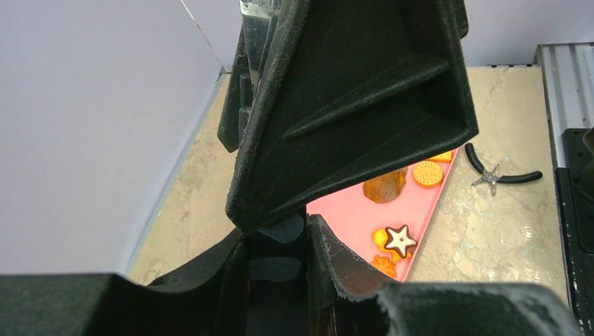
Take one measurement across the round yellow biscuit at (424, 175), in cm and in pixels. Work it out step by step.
True size: about 4.6 cm
Edge pixels: (415, 180), (440, 168)
Size in pixels = sqrt((440 - 415)^2 + (180 - 168)^2) = 28 px
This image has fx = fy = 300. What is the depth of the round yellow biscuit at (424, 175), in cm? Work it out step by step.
Depth = focal length * true size / size in pixels = 300 * 4.6 / 28 = 49.3 cm
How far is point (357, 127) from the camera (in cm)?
9.3
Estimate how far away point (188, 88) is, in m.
0.74
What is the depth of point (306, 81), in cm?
8.3
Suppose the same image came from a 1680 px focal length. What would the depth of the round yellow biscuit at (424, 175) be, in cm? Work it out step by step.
Depth = focal length * true size / size in pixels = 1680 * 4.6 / 28 = 276.0 cm
